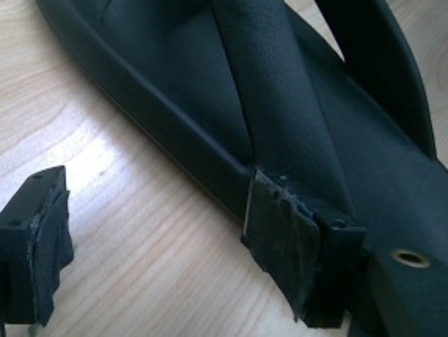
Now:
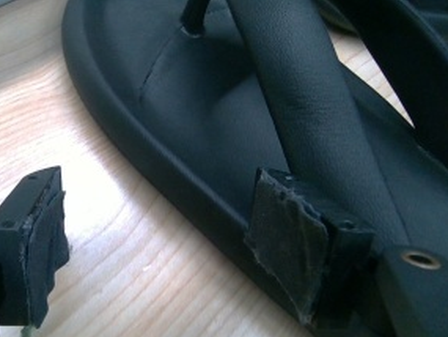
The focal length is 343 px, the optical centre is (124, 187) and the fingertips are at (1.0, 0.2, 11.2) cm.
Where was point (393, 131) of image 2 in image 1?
[326, 63]
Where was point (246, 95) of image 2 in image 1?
[198, 26]
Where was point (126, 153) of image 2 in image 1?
[90, 71]
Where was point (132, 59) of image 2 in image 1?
out of view
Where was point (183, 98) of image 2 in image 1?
[141, 23]
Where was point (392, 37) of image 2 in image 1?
out of view
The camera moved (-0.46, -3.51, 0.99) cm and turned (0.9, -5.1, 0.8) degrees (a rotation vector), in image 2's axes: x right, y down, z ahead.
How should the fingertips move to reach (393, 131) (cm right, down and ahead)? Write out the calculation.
Match in image 1: (326, 63)
Lens distortion: small
Without the rotation = (326, 63) rotated by (-0.9, 5.1, -0.8) degrees = (366, 59)
Shift in y = 59 − 131 = -72 px
Pixels from centre = 59 − 187 = -128 px
Depth = (focal length × move down − pixels from centre × move ahead) / shift = (343 × (-3.51) − (-128) × 0.99) / (-72) = (-1203.93 − (-126.72)) / (-72) = -1077.21 / (-72) = 15.0 cm
Right of the camera ≈ 12.0 cm
Down from the camera ≈ -2.5 cm
From the fingertips = (right, down, depth) − fingertips = (12.0, -2.5, 15.0) − (1.0, 0.2, 11.2) = (11.0, -2.7, 3.8) cm
Between the fingers? no
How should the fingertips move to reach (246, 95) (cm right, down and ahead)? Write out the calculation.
Match in image 1: (198, 26)
Lens distortion: small
Without the rotation = (198, 26) rotated by (-0.9, 5.1, -0.8) degrees = (228, 28)
Shift in y = 28 − 95 = -67 px
Pixels from centre = 28 − 187 = -159 px
Depth = (focal length × move down − pixels from centre × move ahead) / shift = (343 × (-3.51) − (-159) × 0.99) / (-67) = (-1203.93 − (-157.41)) / (-67) = -1046.52 / (-67) = 15.6 cm
Right of the camera = (x − centre x) × depth / focal length = (246 − 124) × 15.6 / 343 = 5.5 cm
Down from the camera = (y − centre y) × depth / focal length = (95 − 187) × 15.6 / 343 = -4.2 cm
From the fingertips = (right, down, depth) − fingertips = (5.5, -4.2, 15.6) − (1.0, 0.2, 11.2) = (4.5, -4.4, 4.4) cm
Between the fingers? no
